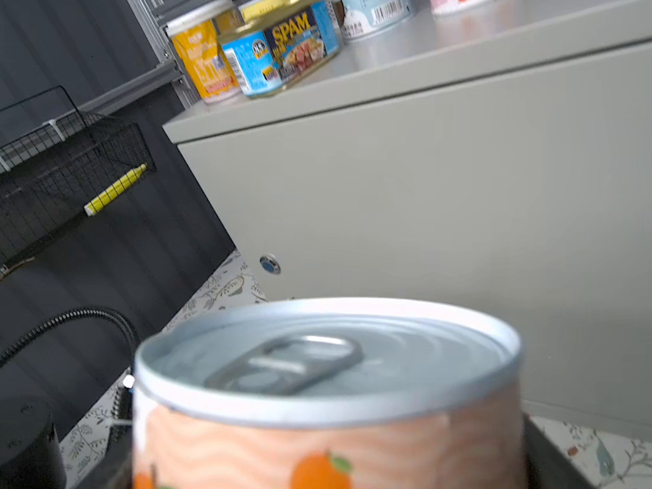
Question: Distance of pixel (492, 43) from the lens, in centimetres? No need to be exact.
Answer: Its depth is about 21 centimeters.

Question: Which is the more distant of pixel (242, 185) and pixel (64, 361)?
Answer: Pixel (64, 361), I'd say.

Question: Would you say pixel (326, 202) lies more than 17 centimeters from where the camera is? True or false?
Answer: true

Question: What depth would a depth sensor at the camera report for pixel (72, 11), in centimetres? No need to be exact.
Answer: Depth: 66 centimeters.

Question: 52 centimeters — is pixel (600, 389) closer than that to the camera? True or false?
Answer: true

